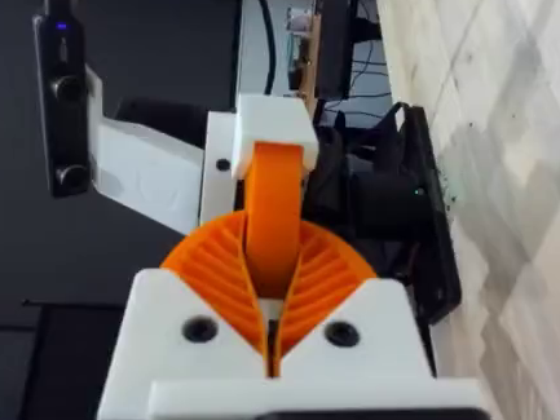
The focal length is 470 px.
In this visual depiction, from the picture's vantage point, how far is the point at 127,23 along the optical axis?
9.816 feet

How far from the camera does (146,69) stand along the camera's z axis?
9.349 feet

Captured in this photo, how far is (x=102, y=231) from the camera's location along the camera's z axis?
7.376 ft

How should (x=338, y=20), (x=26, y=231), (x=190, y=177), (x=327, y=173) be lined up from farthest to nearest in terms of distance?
(x=26, y=231) → (x=338, y=20) → (x=327, y=173) → (x=190, y=177)

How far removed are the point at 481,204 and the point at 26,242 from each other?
2303 mm

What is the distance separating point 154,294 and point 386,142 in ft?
1.481

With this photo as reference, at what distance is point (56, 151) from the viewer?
0.308m

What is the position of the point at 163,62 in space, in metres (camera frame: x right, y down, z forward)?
(-0.722, -0.916, 2.881)

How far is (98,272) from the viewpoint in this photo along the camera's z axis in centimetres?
215.5

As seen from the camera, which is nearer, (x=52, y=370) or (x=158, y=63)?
(x=52, y=370)

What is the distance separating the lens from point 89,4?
3037 millimetres

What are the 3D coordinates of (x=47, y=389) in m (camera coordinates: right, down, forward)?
(-0.840, 0.650, 1.684)

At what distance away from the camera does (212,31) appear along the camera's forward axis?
303.5 centimetres

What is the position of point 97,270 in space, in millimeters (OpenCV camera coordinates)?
(-844, 281, 2158)

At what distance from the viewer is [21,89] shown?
257.6 centimetres

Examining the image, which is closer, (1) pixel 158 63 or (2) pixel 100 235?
(2) pixel 100 235

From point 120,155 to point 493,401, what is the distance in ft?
0.952

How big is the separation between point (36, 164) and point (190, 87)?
98.3 centimetres

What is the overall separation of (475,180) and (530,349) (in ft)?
0.408

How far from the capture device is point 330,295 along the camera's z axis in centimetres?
14.1

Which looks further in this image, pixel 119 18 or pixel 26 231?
pixel 119 18

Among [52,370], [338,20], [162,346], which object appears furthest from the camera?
[52,370]

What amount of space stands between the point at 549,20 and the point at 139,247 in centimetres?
213.6
